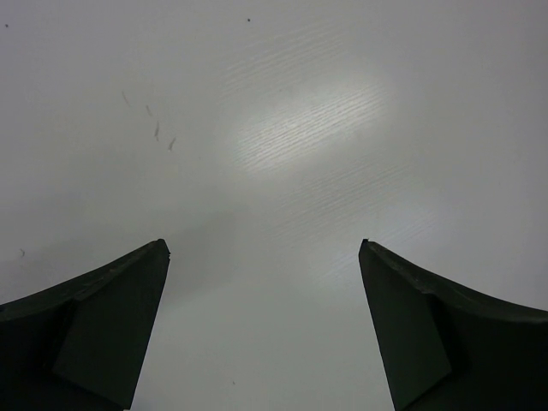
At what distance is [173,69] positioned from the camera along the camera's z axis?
1.019ft

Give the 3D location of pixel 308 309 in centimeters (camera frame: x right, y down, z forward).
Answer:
(3.5, 11.5, 37.1)

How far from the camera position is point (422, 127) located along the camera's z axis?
37.4 cm

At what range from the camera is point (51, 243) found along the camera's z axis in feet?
1.00

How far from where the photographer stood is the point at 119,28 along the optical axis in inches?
11.67

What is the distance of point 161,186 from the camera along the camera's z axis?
0.32m

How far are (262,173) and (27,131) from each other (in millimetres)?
212

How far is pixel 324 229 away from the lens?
363 millimetres

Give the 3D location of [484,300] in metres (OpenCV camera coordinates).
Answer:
(0.049, 0.022, 0.078)

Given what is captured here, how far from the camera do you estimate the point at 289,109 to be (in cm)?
33.9

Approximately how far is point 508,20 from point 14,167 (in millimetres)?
535

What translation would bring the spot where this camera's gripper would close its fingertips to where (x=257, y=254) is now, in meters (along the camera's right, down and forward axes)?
(-0.014, 0.032, 0.201)

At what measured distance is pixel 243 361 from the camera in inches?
14.26

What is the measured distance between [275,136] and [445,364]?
0.29m

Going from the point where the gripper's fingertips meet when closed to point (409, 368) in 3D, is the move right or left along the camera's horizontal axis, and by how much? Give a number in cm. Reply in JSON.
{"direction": "right", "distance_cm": 4.4}

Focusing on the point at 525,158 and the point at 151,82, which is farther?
the point at 525,158

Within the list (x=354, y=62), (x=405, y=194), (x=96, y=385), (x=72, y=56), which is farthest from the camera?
(x=405, y=194)

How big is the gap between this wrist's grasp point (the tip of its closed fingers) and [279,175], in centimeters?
20.2

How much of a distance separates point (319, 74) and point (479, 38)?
198 millimetres

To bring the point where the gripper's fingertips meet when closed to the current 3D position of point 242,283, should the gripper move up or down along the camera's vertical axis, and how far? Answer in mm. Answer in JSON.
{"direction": "down", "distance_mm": 63}

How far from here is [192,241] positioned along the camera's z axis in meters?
0.33

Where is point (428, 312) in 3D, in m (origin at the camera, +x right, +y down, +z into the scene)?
(0.037, 0.026, 0.082)

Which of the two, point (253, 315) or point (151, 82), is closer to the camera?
point (151, 82)

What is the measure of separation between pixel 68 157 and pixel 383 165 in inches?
12.33

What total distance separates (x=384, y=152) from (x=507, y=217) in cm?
19.1

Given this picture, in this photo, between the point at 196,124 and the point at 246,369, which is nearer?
the point at 196,124

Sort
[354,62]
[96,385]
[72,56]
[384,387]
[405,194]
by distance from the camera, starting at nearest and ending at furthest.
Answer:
[96,385] < [72,56] < [354,62] < [405,194] < [384,387]
